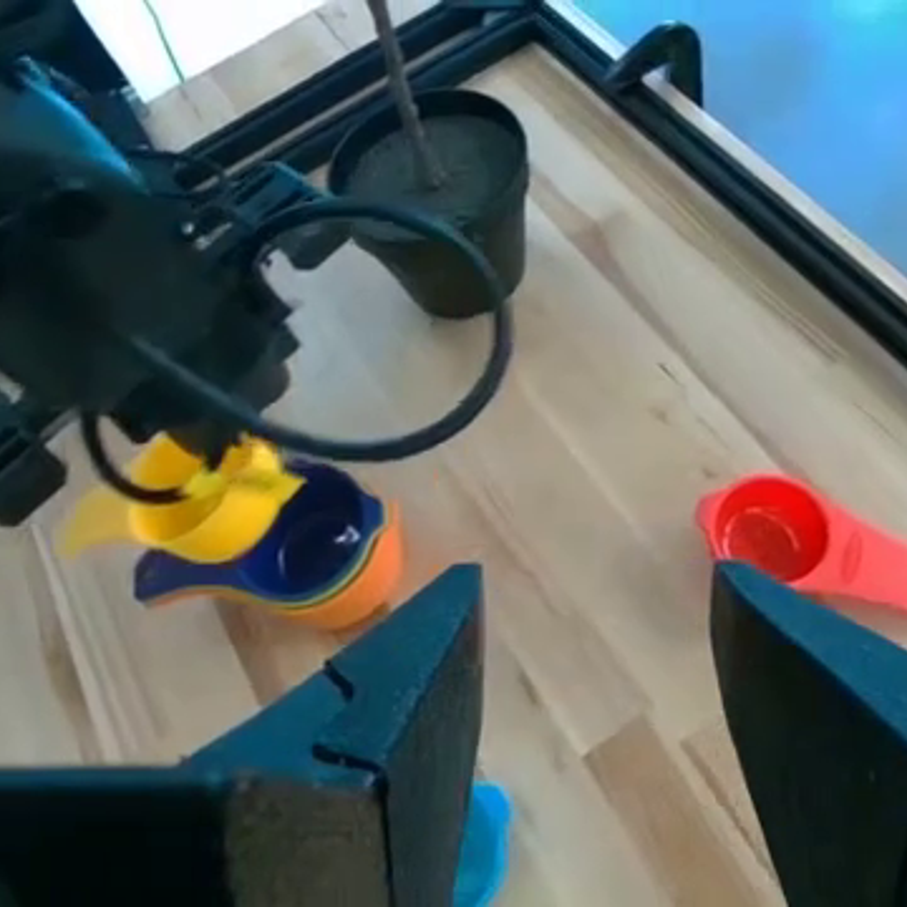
* **gripper lateral delta to the red measuring cup:** Right by 11.6 cm.
* **the red measuring cup camera depth:** 42.6 cm.
